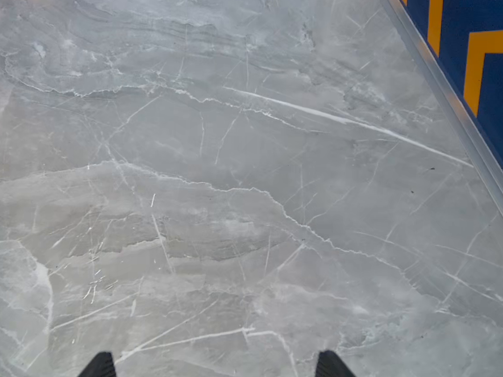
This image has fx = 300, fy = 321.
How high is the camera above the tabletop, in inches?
9.6 inches
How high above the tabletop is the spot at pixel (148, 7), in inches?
0.0 inches
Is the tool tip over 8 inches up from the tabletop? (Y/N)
N
